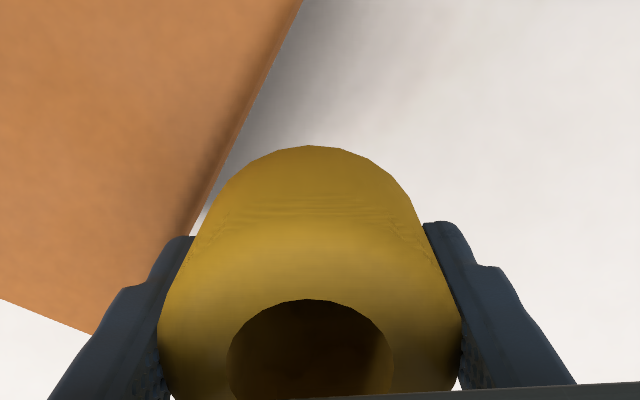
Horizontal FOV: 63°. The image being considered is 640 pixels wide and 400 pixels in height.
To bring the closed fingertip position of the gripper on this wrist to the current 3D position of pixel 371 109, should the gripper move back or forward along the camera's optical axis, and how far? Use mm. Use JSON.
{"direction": "forward", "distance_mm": 130}

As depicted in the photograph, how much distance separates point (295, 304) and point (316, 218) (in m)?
0.069

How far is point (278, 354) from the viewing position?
0.139 metres

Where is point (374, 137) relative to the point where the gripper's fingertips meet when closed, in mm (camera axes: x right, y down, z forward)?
(33, -54, 136)

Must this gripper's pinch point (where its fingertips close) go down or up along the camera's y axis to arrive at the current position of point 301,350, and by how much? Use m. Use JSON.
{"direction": "down", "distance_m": 0.024}

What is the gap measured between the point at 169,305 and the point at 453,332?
0.198 feet

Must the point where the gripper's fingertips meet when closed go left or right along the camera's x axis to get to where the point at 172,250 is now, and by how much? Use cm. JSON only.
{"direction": "left", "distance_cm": 4.0}

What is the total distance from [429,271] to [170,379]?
0.062 metres

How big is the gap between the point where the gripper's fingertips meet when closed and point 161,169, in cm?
5.7

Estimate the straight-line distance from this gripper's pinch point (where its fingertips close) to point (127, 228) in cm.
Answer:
6.6

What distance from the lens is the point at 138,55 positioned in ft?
0.510

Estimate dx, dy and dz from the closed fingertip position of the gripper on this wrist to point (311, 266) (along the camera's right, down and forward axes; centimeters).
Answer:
(0.0, -0.5, -6.2)

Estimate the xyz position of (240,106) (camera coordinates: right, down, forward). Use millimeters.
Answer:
(-25, -30, 165)

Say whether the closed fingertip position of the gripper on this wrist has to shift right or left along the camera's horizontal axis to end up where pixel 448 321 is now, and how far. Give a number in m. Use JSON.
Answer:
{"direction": "right", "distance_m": 0.029}

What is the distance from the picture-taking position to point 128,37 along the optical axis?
6.05 inches

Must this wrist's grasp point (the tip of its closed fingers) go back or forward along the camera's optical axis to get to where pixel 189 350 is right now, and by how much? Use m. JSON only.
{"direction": "back", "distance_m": 0.054}

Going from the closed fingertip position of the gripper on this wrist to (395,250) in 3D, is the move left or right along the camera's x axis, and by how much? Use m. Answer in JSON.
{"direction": "right", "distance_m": 0.017}

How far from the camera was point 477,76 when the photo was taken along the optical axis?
0.286m

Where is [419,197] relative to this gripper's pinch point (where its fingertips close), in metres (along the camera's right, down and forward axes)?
(0.062, -0.019, 0.150)

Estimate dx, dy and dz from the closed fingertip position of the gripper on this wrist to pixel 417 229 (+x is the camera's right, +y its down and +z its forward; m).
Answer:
(0.026, -0.011, -0.038)
